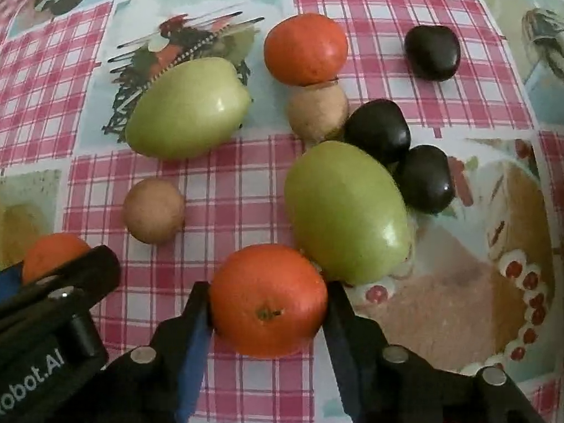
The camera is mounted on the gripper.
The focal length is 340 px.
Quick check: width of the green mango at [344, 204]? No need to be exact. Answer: Probably around 4 cm.
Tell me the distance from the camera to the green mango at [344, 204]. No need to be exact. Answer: It's about 10 cm away.
